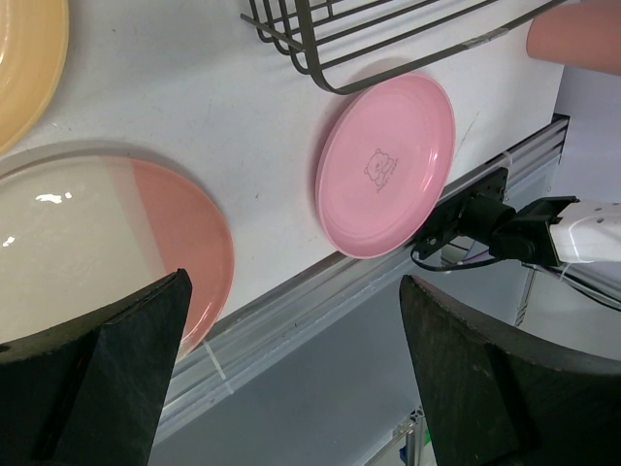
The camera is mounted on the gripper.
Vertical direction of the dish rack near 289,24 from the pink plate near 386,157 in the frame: up
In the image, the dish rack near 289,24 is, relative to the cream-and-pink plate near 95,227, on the right.
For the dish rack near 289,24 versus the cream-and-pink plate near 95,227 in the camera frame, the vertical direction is up.
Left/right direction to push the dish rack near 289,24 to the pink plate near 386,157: right.
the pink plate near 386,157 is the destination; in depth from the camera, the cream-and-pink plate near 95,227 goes farther
